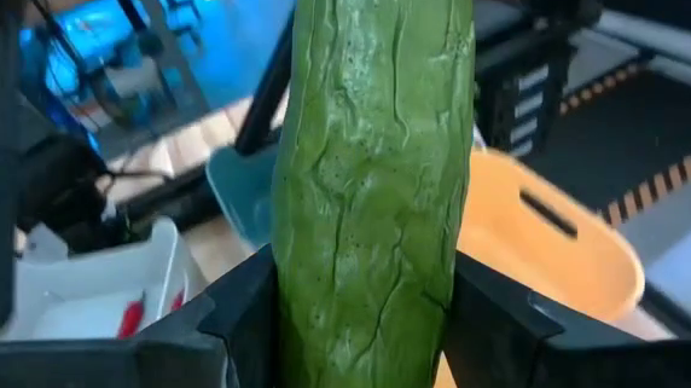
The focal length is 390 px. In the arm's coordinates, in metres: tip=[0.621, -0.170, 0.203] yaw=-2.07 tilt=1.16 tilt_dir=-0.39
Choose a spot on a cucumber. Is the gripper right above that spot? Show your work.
Cucumber: pixel (371, 179)
Where the gripper would land: (356, 262)
Gap right in the image: about 0.009 m
Gap up in the image: about -0.010 m, ignoring height (the point only appears above the landing spot because of the viewpoint)
Image right, in the arm's axes = (cos(yaw), sin(yaw)) = (cos(-2.07), sin(-2.07)) = (-0.479, -0.878)
Image up, in the arm's axes = (-sin(yaw), cos(yaw)) = (0.878, -0.479)
Move = gap right * image right + gap up * image up = 0.009 * (-0.479, -0.878) + (-0.010) * (0.878, -0.479) = (-0.013, -0.003) m
Goal = tip + move = (0.621, -0.170) + (-0.013, -0.003) = (0.608, -0.173) m
Length of the move = sqrt((-0.013)^2 + (-0.003)^2) = 0.013 m
Lined up (within 0.02 m)? 0.013 < 0.02, so yes
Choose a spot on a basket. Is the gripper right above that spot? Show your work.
Basket: pixel (546, 244)
Where the gripper would land: (356, 262)
Gap right in the image: about 0.113 m
Gap up in the image: about 0.104 m
Image right, in the arm's axes = (cos(yaw), sin(yaw)) = (cos(-2.07), sin(-2.07)) = (-0.479, -0.878)
Image up, in the arm's axes = (-sin(yaw), cos(yaw)) = (0.878, -0.479)
Move = gap right * image right + gap up * image up = 0.113 * (-0.479, -0.878) + 0.104 * (0.878, -0.479) = (0.037, -0.149) m
Goal = tip + move = (0.621, -0.170) + (0.037, -0.149) = (0.658, -0.319) m
Length of the move = sqrt(0.037^2 + (-0.149)^2) = 0.154 m
Lined up (within 0.02 m)? 0.154 >= 0.02, so no
